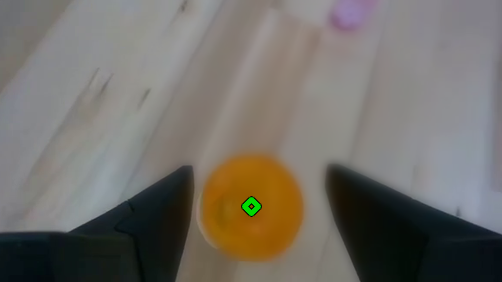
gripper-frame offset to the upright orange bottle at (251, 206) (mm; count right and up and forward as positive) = (-3, -10, -5)
